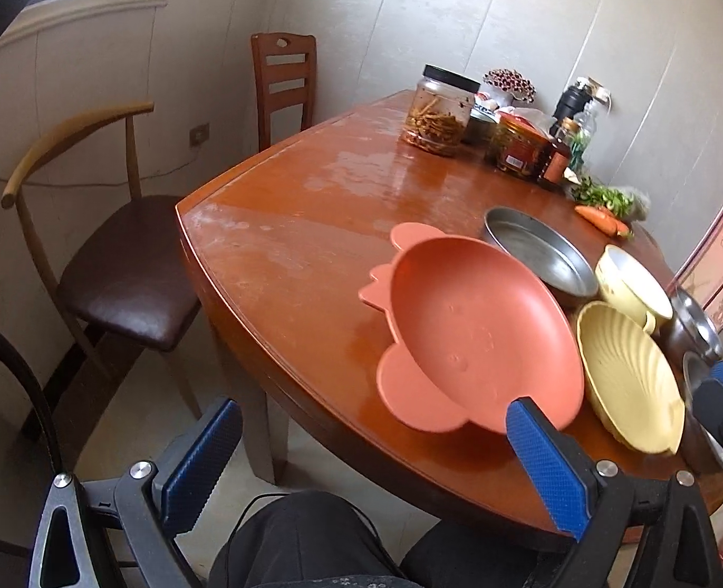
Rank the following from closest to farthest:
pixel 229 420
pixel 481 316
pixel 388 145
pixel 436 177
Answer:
pixel 229 420
pixel 481 316
pixel 436 177
pixel 388 145

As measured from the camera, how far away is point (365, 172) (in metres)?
0.352

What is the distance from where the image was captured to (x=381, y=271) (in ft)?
0.609

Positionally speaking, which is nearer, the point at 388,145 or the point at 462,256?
the point at 462,256

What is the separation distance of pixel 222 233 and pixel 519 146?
509 millimetres

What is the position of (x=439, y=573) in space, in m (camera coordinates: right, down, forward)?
(0.100, 0.377, 0.307)

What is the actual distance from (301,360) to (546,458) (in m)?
0.125

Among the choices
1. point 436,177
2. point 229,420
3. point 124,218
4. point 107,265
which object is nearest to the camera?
point 229,420

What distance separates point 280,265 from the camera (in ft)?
0.693

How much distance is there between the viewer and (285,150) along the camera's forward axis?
356 mm

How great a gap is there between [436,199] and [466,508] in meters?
0.303

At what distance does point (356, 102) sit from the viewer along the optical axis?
1206mm

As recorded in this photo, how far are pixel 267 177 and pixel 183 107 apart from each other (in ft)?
3.100

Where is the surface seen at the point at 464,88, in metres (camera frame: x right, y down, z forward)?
(0.149, -0.310, 0.396)

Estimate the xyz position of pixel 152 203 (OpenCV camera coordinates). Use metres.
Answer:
(-0.568, -0.249, 0.722)

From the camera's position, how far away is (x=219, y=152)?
3.973 ft

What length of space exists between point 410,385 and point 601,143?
1476 mm

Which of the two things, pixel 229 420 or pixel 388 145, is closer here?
pixel 229 420

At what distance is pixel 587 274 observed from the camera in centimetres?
28.5

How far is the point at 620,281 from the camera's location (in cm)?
24.7

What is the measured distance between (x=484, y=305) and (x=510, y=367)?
0.052 meters

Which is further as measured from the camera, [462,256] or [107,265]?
[107,265]

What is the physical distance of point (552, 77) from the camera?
0.898 meters
